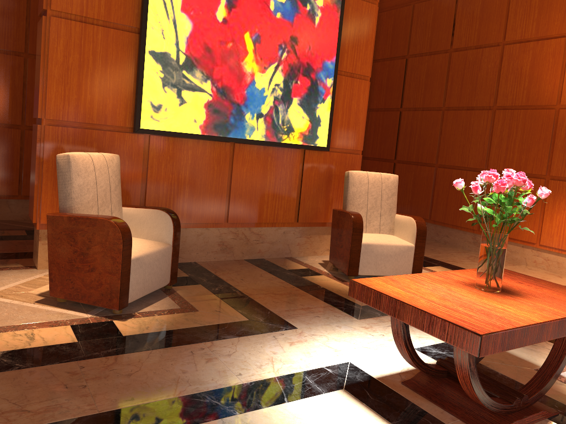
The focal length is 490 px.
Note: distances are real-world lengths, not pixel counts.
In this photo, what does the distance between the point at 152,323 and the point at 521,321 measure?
2.03 meters

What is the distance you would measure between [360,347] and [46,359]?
1.69 metres

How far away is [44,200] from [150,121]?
1015mm

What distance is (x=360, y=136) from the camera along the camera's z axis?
5330mm

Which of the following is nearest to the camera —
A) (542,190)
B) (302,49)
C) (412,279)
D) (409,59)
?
(542,190)

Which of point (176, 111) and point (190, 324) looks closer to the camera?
point (190, 324)

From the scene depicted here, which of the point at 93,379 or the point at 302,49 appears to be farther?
the point at 302,49

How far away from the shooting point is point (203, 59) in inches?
165

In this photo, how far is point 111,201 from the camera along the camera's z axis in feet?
11.4

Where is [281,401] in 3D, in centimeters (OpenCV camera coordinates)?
(-1, 94, 220)

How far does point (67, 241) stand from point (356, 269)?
2.42m

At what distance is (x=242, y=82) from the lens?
174 inches

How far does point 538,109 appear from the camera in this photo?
18.8 ft

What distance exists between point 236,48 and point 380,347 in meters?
2.81

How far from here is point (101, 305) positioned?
3.01m

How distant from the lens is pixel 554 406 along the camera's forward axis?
2.39 metres

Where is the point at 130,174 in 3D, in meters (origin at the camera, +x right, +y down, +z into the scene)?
(-1.26, -0.15, 4.06)

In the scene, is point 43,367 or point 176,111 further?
point 176,111

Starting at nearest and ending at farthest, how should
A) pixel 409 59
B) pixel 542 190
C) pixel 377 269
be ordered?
pixel 542 190, pixel 377 269, pixel 409 59

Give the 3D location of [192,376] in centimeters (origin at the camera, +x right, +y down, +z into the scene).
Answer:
(-44, 88, 235)

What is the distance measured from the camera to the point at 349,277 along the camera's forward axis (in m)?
4.40

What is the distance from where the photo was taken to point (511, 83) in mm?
6009

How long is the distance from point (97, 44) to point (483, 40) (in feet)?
15.9
